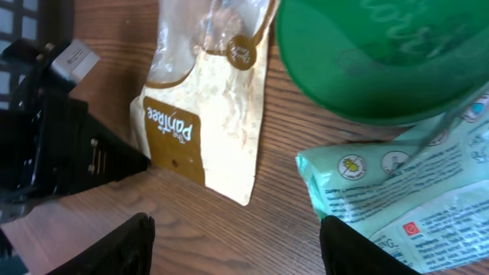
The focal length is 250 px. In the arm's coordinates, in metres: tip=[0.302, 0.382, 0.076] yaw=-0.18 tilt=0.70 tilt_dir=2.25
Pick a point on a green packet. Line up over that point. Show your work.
Green packet: at (403, 187)
Going straight down, the gripper lands at: (310, 189)
Offset right in the picture: about 0.053 m
Offset up in the picture: about 0.013 m
Picture right, in the arm's axes = (cos(yaw), sin(yaw)) = (cos(-0.18), sin(-0.18)) = (0.984, -0.179)
Picture up, in the arm's axes = (-sin(yaw), cos(yaw)) = (0.179, 0.984)
Move = offset right * picture right + offset up * picture up = 0.053 * (0.984, -0.179) + 0.013 * (0.179, 0.984) = (0.054, 0.003) m
Target = tip + move = (0.302, 0.382) + (0.054, 0.003) = (0.356, 0.385) m
Length of the move = sqrt(0.054^2 + 0.003^2) = 0.054 m
Lined up to begin with (within 0.02 m)? 0.054 >= 0.02, so no
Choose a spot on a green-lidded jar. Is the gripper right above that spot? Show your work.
Green-lidded jar: at (386, 57)
Going straight down, the gripper lands at: (310, 189)
Offset right in the picture: about 0.047 m
Offset up in the picture: about 0.057 m
Picture right, in the arm's axes = (cos(yaw), sin(yaw)) = (cos(-0.18), sin(-0.18)) = (0.984, -0.179)
Picture up, in the arm's axes = (-sin(yaw), cos(yaw)) = (0.179, 0.984)
Move = offset right * picture right + offset up * picture up = 0.047 * (0.984, -0.179) + 0.057 * (0.179, 0.984) = (0.056, 0.048) m
Target = tip + move = (0.302, 0.382) + (0.056, 0.048) = (0.358, 0.430) m
Length of the move = sqrt(0.056^2 + 0.048^2) = 0.074 m
Lined up (within 0.02 m)? 0.074 >= 0.02, so no
